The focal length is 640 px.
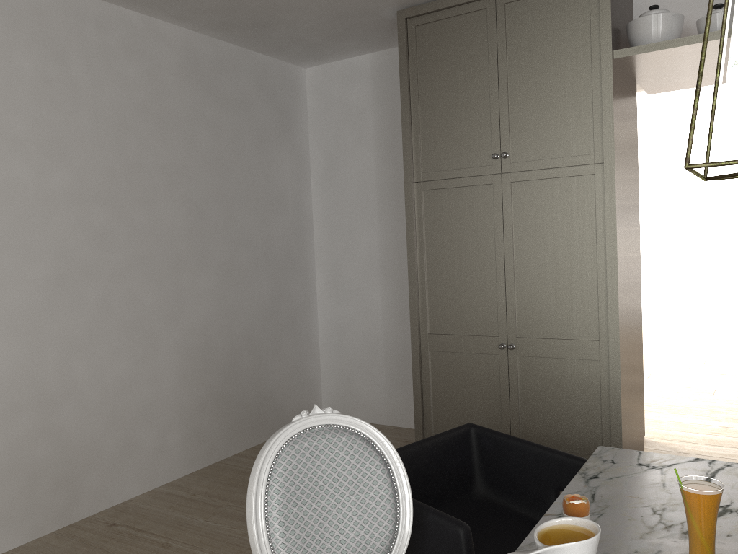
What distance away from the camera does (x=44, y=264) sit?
274 cm

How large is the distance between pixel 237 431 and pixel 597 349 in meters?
2.06

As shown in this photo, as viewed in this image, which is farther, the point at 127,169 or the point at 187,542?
the point at 127,169

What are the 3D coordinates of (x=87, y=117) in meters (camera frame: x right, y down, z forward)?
(-1.29, -0.73, 2.93)

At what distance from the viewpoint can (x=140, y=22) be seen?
10.4 ft

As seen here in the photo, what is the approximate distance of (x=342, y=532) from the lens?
1327mm

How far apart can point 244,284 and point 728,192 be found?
20.7ft

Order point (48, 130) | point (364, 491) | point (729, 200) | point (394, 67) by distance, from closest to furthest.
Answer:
point (364, 491)
point (48, 130)
point (394, 67)
point (729, 200)

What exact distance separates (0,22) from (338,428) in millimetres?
2317

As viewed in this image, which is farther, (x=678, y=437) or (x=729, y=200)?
(x=729, y=200)

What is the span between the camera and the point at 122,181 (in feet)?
10.1

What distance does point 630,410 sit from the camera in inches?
119

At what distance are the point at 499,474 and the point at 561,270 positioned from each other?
51.0 inches

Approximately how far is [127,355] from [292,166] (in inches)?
66.2

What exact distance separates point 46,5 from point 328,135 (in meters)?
1.87

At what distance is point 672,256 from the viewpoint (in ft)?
27.5

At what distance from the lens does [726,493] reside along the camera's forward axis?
143 centimetres

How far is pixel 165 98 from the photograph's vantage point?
10.8ft

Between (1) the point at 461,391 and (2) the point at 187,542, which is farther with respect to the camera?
(1) the point at 461,391

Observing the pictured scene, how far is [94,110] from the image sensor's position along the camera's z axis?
9.69 ft

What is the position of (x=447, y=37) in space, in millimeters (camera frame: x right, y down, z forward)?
(391, -1194, 3194)

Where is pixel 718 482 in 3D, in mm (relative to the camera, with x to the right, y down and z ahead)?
(598, 351, 1093)

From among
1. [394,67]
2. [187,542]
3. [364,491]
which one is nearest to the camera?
[364,491]
